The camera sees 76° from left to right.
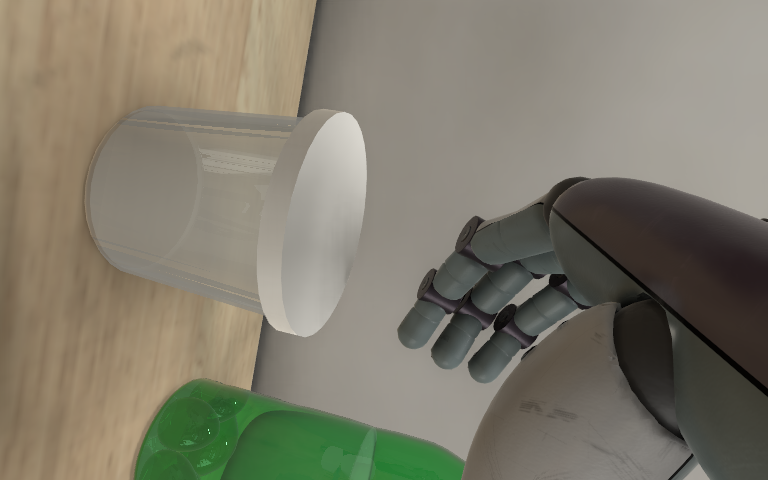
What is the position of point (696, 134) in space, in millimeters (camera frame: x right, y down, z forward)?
(173, -58, 274)

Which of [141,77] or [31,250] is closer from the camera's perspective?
[31,250]

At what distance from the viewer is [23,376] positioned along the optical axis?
0.16 metres

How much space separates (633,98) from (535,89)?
5.4 centimetres

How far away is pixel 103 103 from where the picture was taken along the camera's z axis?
0.17 metres

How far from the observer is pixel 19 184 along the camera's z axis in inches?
5.76

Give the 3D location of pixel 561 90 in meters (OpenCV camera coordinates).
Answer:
(0.104, -0.087, 0.289)

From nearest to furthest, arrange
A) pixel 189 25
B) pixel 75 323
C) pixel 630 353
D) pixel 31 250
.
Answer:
pixel 630 353 → pixel 31 250 → pixel 75 323 → pixel 189 25

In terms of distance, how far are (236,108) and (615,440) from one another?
0.23 meters

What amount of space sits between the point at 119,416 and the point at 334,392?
142 millimetres

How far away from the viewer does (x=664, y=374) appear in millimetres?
72

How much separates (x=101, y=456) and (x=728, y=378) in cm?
22.4

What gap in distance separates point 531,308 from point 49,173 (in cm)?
17.5

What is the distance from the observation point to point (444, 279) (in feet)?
0.62

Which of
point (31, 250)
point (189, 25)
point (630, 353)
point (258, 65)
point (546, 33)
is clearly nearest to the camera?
point (630, 353)

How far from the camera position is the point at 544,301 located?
0.19m

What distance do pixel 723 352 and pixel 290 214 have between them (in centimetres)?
11.1

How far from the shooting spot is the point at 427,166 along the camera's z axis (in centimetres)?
30.8

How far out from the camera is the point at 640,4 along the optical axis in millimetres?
279

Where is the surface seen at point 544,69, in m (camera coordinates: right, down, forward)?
(0.095, -0.100, 0.291)

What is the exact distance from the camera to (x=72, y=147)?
0.530 ft

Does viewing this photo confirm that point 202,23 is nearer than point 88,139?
No
